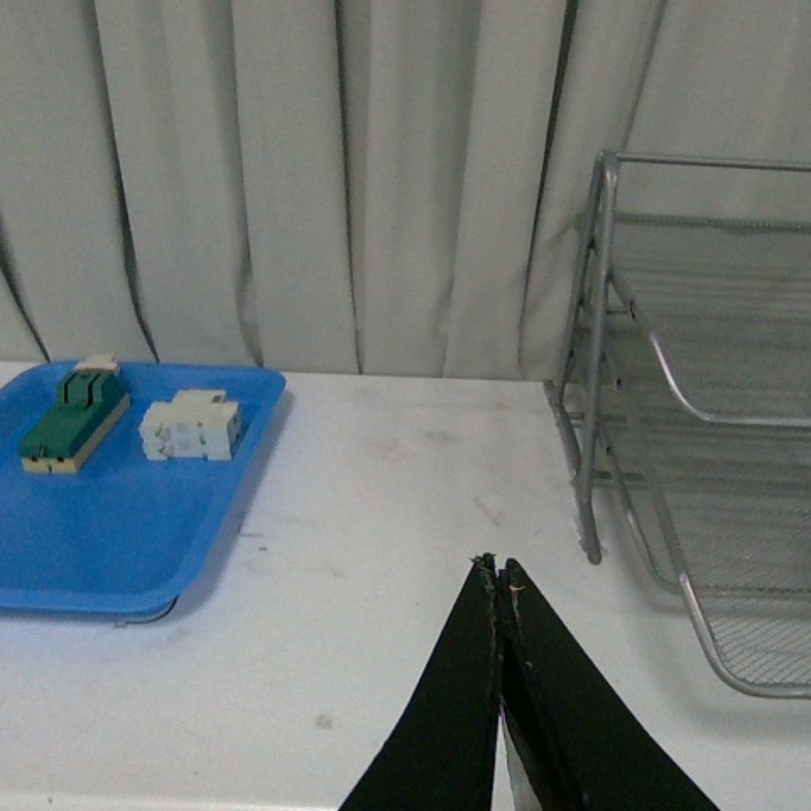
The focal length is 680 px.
Query: What's the biggest dimension of the green-and-cream switch seen at column 73, row 418?
Result: 12.3 centimetres
Query: At what distance from the camera does the green-and-cream switch seen at column 73, row 418 appear?
Result: 59.6 centimetres
Query: If I drew a straight line from the white blocky component seen at column 186, row 428 to the green-and-cream switch seen at column 73, row 418, how long would it be?
Result: 10.9 centimetres
Query: How much is the width of the white blocky component seen at column 186, row 428?
Result: 8.3 centimetres
